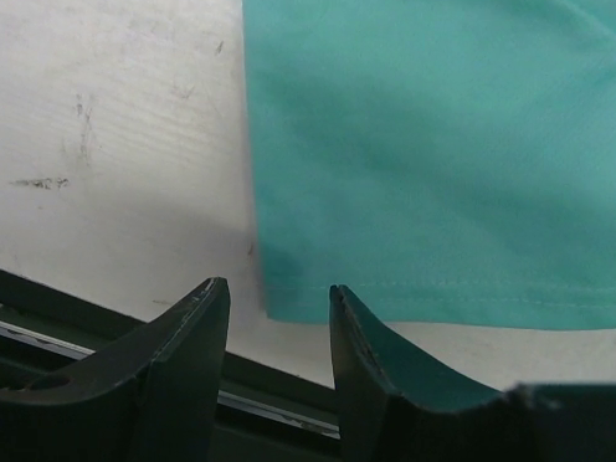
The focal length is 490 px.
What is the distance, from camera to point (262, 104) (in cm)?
15.2

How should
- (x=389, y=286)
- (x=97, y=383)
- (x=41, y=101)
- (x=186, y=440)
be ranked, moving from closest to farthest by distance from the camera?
(x=97, y=383) < (x=186, y=440) < (x=41, y=101) < (x=389, y=286)

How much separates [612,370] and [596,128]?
0.096m

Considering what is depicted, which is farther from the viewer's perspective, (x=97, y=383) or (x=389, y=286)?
(x=389, y=286)

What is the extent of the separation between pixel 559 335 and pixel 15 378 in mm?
209

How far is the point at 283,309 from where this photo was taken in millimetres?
177

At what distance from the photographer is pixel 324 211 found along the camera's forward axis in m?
0.164

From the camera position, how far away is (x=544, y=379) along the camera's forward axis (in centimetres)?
19.0

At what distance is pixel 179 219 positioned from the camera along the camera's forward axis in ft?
0.538

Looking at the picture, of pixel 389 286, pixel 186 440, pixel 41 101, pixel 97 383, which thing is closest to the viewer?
pixel 97 383

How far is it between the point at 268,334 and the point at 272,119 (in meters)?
0.078

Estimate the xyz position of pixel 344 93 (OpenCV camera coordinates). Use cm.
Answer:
(1.1, -4.2, 15.1)

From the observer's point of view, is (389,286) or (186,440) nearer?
(186,440)

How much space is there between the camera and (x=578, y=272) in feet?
0.570

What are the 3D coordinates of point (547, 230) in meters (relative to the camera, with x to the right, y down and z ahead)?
(0.081, 0.000, 0.168)

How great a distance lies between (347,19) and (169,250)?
0.094 meters

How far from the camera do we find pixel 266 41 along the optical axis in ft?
0.478

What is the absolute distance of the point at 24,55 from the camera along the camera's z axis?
0.476 ft

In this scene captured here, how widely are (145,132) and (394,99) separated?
7.9cm

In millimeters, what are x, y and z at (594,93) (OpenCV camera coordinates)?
(89, -43, 153)

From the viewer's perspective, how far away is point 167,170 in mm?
158

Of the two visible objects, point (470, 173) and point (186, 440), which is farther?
point (470, 173)

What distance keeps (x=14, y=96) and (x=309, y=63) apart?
0.093 metres
